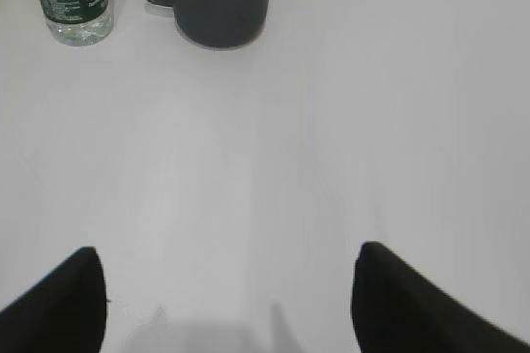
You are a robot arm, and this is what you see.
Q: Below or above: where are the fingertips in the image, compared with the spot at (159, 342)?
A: Above.
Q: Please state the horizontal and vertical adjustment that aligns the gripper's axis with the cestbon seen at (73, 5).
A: 12.7 cm to the left, 4.3 cm up.
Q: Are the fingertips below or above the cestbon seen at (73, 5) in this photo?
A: Below.
